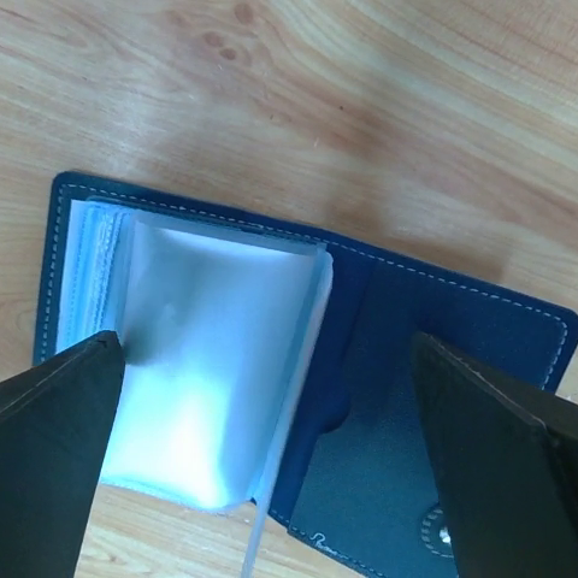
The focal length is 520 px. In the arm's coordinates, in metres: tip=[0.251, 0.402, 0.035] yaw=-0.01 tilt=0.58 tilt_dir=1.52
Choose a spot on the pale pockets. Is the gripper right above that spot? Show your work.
Pale pockets: at (222, 349)
Spot straight below the gripper: (248, 344)
Error right in the picture ≈ -0.008 m
Error up in the picture ≈ -0.001 m
Picture right, in the arm's axes = (cos(yaw), sin(yaw)) = (cos(-0.01), sin(-0.01)) = (1.000, -0.010)
Picture up, in the arm's axes = (-sin(yaw), cos(yaw)) = (0.010, 1.000)
Move = error right × picture right + error up × picture up = -0.008 × (1.000, -0.010) + (-0.001) × (0.010, 1.000) = (-0.008, -0.001) m
New position = tip + move = (0.251, 0.402) + (-0.008, -0.001) = (0.243, 0.401) m
Distance to move = √((-0.008)² + (-0.001)²) = 0.008 m
Lined up (within 0.02 m)? 0.008 < 0.02, so yes
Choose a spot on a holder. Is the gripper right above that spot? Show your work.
Holder: at (475, 325)
Spot straight below the gripper: (248, 344)
Error right in the picture ≈ 0.070 m
Error up in the picture ≈ 0.002 m
Picture right, in the arm's axes = (cos(yaw), sin(yaw)) = (cos(-0.01), sin(-0.01)) = (1.000, -0.010)
Picture up, in the arm's axes = (-sin(yaw), cos(yaw)) = (0.010, 1.000)
Move = error right × picture right + error up × picture up = 0.070 × (1.000, -0.010) + 0.002 × (0.010, 1.000) = (0.070, 0.001) m
New position = tip + move = (0.251, 0.402) + (0.070, 0.001) = (0.321, 0.403) m
Distance to move = √(0.070² + 0.001²) = 0.070 m
Lined up (within 0.02 m)? 0.070 ≥ 0.02, so no
